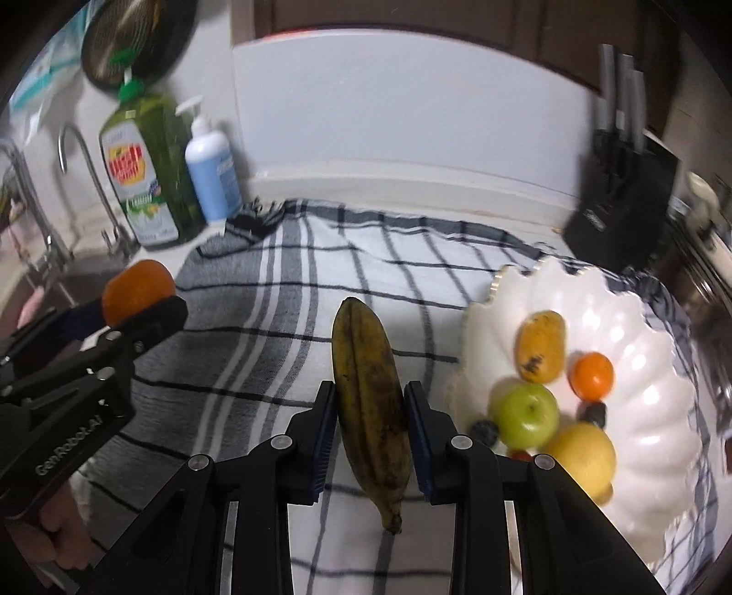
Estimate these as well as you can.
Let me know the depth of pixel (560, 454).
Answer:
14.0 centimetres
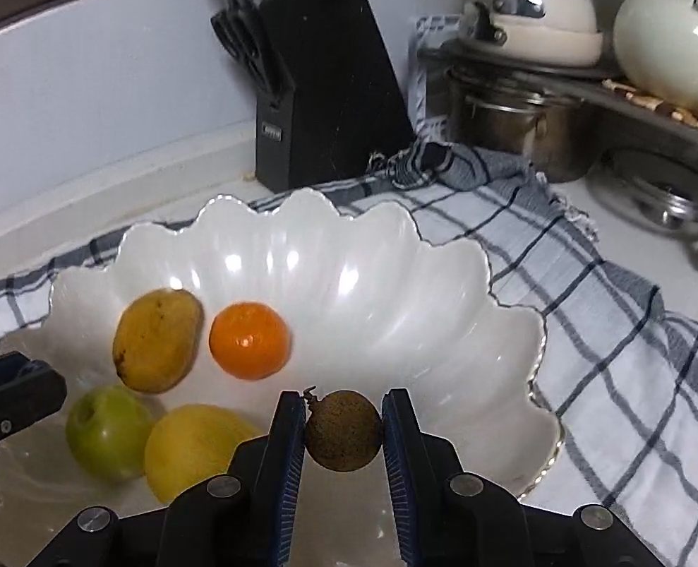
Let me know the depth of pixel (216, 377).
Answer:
24.9 centimetres
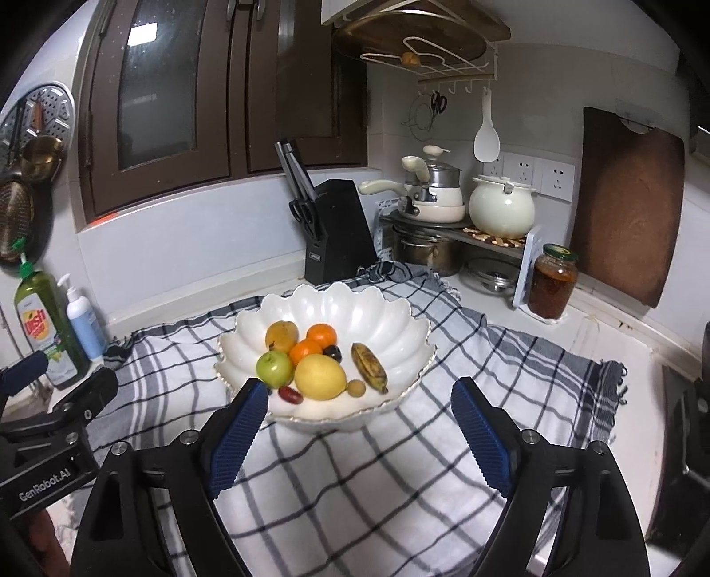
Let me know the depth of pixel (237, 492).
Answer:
21.4 centimetres
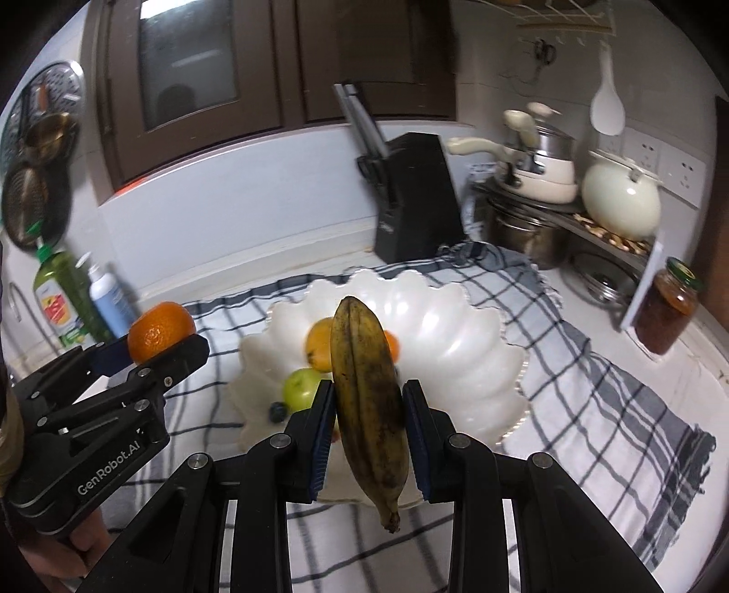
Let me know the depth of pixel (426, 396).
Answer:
28.8 centimetres
